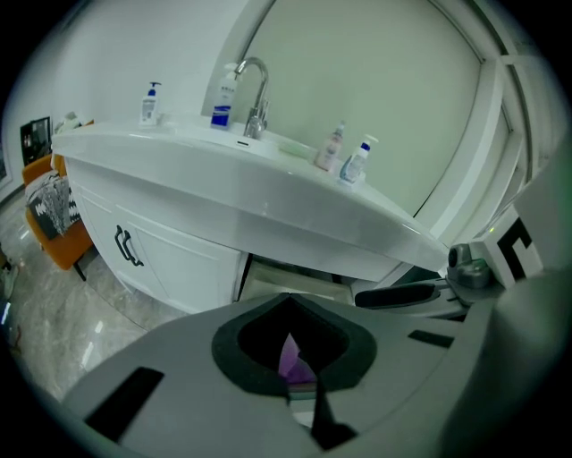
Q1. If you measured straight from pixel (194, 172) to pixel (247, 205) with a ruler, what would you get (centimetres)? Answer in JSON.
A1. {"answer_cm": 5.4}

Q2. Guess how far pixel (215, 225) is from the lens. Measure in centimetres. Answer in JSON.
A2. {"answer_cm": 17.2}

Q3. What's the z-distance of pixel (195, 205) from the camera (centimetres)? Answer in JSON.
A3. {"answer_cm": 15.4}

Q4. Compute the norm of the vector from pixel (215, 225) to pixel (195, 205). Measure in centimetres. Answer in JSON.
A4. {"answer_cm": 3.9}

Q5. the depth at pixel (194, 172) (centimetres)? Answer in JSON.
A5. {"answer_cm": 9.5}

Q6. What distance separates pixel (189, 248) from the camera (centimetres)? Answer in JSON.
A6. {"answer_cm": 20.0}

